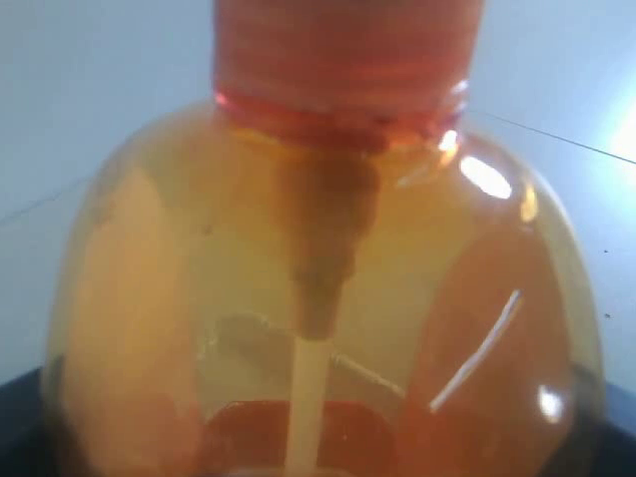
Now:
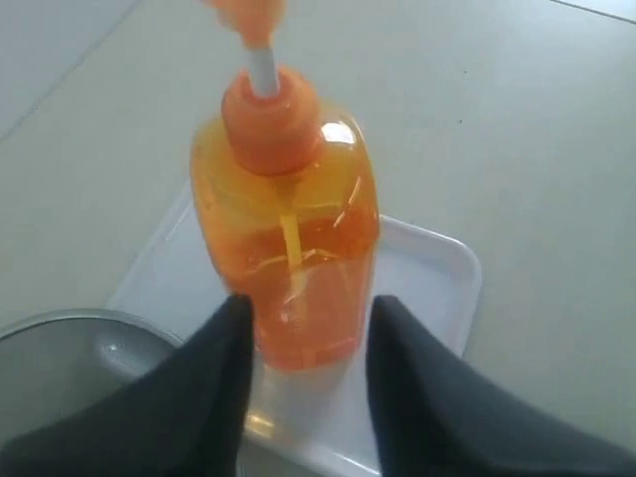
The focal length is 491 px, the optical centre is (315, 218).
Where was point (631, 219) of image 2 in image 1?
out of view
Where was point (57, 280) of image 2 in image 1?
out of view
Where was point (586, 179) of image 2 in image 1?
out of view
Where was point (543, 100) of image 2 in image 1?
out of view
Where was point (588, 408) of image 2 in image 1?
out of view
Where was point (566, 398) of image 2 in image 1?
out of view
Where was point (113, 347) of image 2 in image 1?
out of view
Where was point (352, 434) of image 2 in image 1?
out of view
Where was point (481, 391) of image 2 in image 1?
on the gripper
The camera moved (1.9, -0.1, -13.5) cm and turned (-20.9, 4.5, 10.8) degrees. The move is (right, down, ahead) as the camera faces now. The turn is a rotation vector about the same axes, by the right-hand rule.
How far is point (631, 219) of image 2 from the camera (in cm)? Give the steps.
In image 1: out of view, so can't triangulate
Depth ≈ 40.5 cm
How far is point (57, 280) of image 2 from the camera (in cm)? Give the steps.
In image 1: out of view, so can't triangulate
Depth ≈ 41.9 cm
